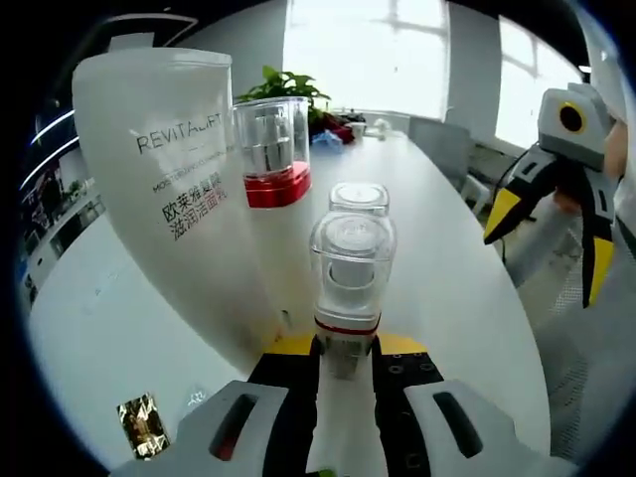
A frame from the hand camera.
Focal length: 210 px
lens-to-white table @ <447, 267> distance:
23 centimetres
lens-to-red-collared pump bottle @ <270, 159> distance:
8 centimetres
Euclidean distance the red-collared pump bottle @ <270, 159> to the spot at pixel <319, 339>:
9 centimetres
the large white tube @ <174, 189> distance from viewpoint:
4 centimetres
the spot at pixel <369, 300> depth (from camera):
8 centimetres
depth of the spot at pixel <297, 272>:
11 centimetres
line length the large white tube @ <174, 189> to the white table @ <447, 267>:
26 centimetres
